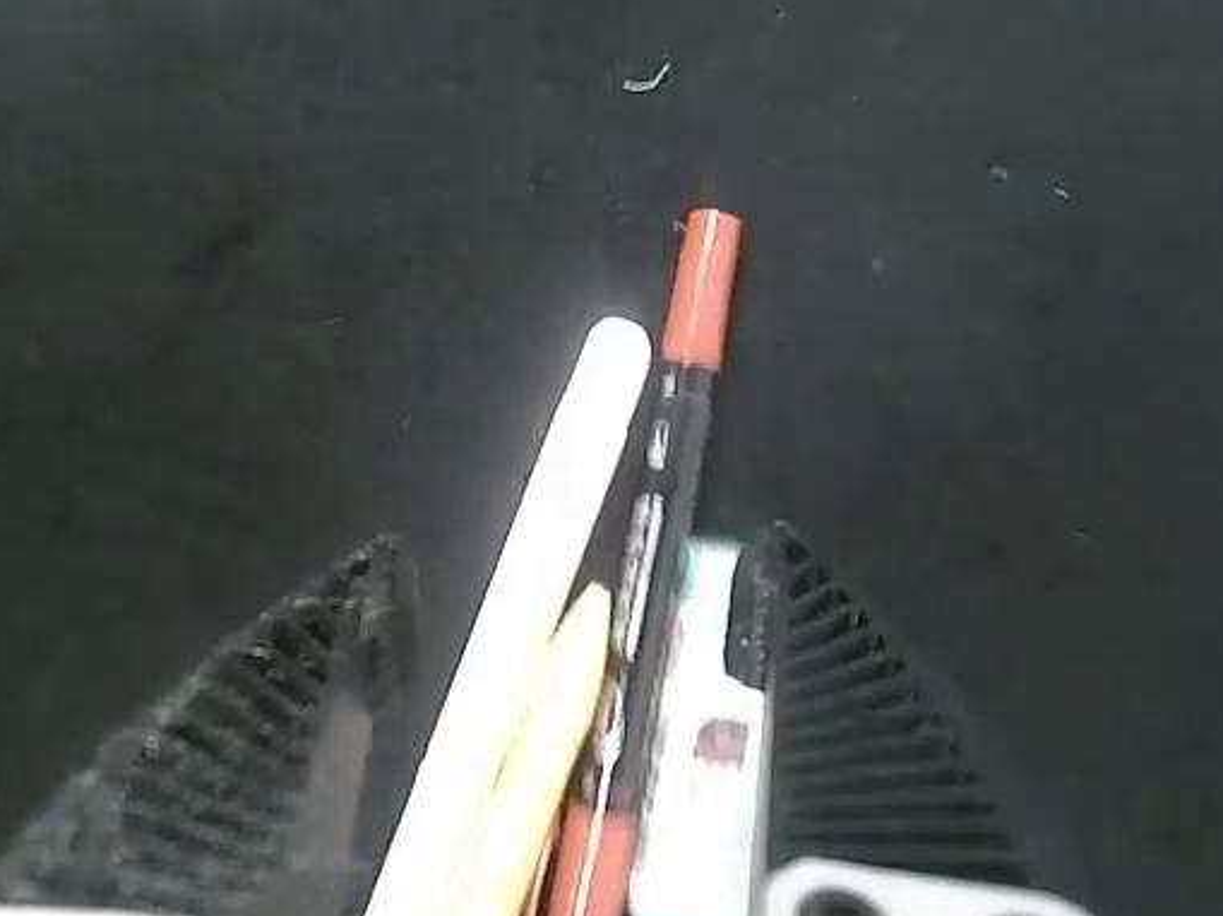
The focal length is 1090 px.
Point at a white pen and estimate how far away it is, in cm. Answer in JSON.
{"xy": [541, 515], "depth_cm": 18.2}
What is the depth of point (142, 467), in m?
0.18
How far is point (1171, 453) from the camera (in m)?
0.20
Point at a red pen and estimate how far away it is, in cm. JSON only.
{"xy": [693, 308], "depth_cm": 18.5}
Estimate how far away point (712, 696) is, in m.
0.18
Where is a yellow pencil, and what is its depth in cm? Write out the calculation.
Position in the image: (527, 792)
Edges: (489, 796), (554, 821)
Size in the image = √((554 - 489)² + (821 - 796)²) = 70 px
Physical size ≈ 1.1 cm
Distance from the camera = focal length · physical size / size in the image = 1090 · 1.1 / 70 = 17.1 cm
